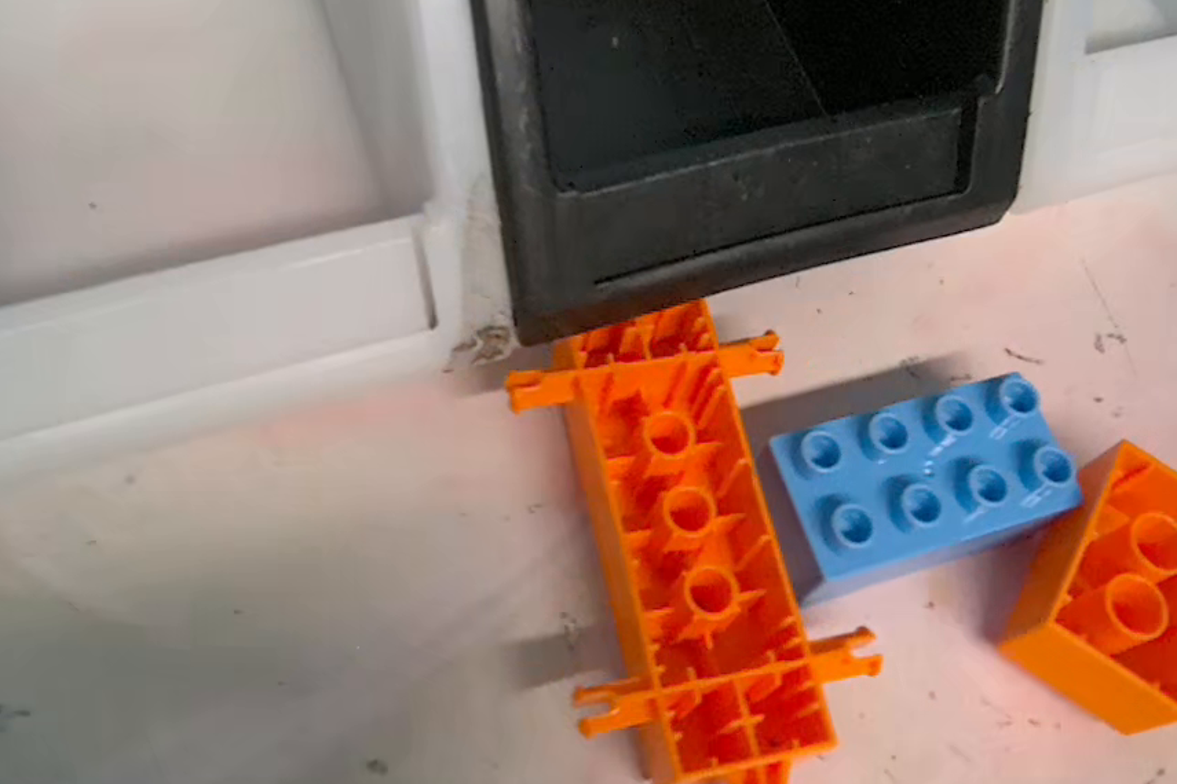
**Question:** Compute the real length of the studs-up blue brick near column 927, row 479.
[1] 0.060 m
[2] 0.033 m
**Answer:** 1

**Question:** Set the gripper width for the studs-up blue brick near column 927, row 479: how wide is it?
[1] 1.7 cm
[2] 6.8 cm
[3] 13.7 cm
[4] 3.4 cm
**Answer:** 4

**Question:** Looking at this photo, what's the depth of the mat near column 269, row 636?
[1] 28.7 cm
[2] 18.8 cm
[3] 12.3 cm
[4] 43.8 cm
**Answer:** 2

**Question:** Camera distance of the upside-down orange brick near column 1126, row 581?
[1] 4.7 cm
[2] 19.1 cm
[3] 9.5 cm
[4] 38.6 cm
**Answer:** 2

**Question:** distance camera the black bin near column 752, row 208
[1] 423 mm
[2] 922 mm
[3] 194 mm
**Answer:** 3

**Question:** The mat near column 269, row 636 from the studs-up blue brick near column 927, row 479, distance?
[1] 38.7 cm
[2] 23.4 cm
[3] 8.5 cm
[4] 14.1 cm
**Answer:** 4

